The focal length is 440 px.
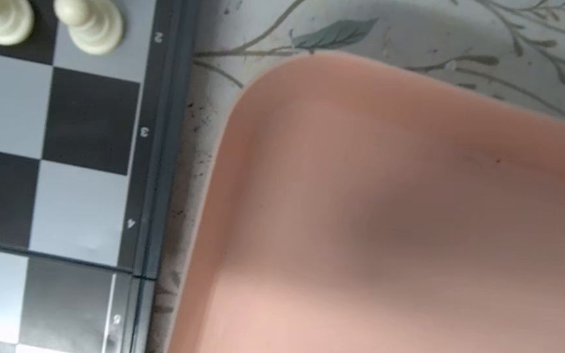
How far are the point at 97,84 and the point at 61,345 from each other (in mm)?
79

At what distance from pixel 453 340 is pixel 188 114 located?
0.121 m

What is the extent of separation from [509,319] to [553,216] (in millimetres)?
38

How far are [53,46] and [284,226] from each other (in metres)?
0.092

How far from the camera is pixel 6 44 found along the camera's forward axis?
5.02 inches

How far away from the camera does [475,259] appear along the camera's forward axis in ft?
0.531

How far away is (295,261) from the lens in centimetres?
15.7

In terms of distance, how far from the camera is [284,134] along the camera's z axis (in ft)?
0.505

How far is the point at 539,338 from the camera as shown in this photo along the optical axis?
0.544 ft

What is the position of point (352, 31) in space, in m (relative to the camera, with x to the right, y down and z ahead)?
(0.023, -0.047, 0.156)

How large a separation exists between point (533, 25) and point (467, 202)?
0.061 m

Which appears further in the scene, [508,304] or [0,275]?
[508,304]

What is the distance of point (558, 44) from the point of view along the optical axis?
6.39 inches

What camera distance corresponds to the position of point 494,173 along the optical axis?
16.1 cm

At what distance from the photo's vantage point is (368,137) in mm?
156

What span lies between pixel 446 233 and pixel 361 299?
3.7 cm

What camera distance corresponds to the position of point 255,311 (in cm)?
15.6

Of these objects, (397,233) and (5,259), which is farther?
(397,233)

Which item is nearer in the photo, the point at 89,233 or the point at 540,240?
the point at 89,233

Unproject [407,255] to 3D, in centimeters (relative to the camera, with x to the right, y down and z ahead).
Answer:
(4.3, 2.6, 16.0)

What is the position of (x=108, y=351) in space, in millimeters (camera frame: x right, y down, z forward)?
(-56, 53, 136)
